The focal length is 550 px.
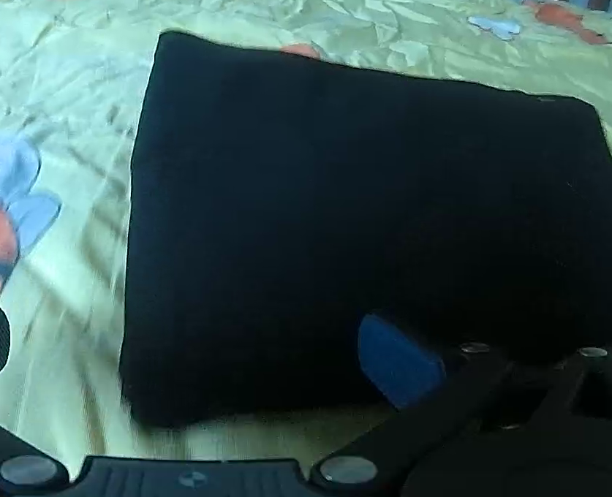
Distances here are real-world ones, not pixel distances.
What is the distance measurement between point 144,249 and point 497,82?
0.309 metres

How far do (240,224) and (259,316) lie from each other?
0.044 metres

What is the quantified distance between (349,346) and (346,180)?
83 millimetres

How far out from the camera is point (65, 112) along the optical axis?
0.270 m

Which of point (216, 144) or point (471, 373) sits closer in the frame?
point (471, 373)

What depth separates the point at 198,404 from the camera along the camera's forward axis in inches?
6.04

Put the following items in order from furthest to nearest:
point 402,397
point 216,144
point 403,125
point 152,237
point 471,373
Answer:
1. point 403,125
2. point 216,144
3. point 152,237
4. point 402,397
5. point 471,373

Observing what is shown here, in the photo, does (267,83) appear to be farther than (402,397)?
Yes

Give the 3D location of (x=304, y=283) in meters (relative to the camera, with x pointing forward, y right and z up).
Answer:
(0.182, 0.000, -0.012)

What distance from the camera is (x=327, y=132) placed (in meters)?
0.252

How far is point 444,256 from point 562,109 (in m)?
0.163

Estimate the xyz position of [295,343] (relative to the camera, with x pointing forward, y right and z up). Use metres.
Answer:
(0.165, -0.003, -0.029)

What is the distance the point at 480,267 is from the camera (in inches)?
7.94

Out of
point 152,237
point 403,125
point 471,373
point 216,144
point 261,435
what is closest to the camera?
point 471,373

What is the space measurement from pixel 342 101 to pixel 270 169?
7.2 cm

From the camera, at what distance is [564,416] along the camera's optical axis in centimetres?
7.4

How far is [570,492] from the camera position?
0.186 feet

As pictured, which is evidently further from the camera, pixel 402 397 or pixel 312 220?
pixel 312 220

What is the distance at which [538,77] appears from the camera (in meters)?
0.406

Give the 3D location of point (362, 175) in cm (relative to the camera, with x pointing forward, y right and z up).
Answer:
(23.3, 2.5, 3.1)

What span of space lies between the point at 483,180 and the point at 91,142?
18.9cm

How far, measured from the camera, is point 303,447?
0.525ft

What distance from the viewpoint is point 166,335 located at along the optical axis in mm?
158
